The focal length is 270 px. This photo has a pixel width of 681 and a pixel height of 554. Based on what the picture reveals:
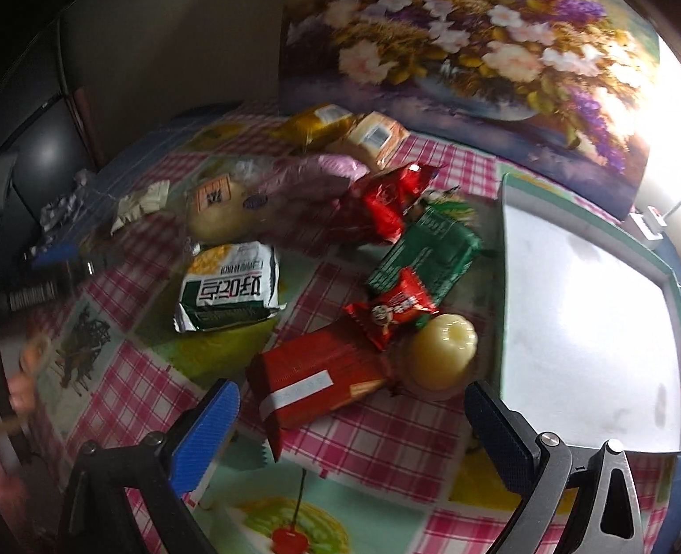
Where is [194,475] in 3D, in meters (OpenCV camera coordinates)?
(-0.047, 0.061, 0.059)

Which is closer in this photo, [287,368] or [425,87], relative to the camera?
[287,368]

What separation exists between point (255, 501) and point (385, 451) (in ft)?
0.257

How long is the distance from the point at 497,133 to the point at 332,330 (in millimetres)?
343

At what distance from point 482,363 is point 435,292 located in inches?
2.20

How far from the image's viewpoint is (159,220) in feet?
0.837

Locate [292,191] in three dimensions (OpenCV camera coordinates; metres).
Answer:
(-0.035, -0.061, 0.186)

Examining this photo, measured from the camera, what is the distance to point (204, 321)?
15.9 cm

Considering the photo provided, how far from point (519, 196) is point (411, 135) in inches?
6.94

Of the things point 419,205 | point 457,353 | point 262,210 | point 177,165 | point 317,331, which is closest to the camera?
point 457,353

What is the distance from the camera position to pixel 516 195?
22.2 centimetres

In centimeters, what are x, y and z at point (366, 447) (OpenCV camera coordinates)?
(1.3, 9.0, 12.2)

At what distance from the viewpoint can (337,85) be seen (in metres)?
0.341

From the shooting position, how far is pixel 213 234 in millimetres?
193

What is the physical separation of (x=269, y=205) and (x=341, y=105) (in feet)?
0.899

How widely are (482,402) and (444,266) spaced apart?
0.283 ft

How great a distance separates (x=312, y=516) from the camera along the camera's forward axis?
0.325 feet

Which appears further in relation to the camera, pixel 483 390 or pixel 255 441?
pixel 255 441

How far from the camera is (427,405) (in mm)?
134

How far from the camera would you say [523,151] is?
0.916 ft

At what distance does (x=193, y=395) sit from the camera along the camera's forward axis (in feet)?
0.466

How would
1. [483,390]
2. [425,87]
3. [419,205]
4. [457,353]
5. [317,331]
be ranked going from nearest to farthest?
[483,390] < [457,353] < [317,331] < [419,205] < [425,87]

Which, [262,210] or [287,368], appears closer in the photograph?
[287,368]
